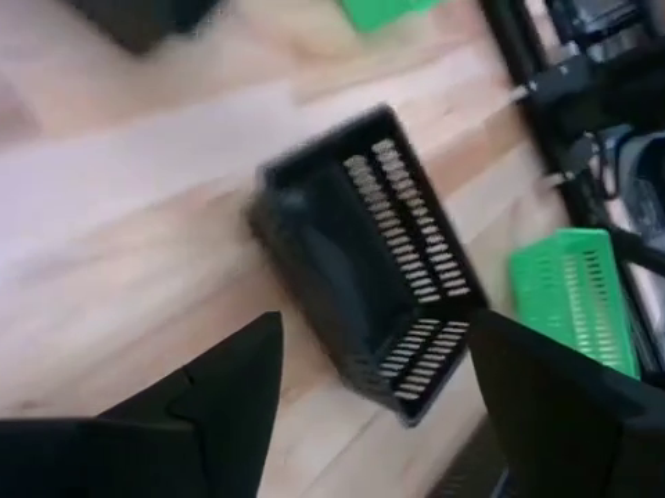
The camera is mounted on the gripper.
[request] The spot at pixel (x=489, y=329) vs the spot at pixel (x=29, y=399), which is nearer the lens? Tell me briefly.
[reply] That's the spot at pixel (x=489, y=329).
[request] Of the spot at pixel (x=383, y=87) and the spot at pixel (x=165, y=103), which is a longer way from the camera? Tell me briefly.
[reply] The spot at pixel (x=383, y=87), I'd say.
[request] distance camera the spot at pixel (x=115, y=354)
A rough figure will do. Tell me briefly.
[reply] About 20 cm from the camera.
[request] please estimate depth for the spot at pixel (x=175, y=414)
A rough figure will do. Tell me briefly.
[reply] Looks like 6 cm.
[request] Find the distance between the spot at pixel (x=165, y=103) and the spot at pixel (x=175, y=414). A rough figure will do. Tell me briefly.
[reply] Somewhere around 22 cm.
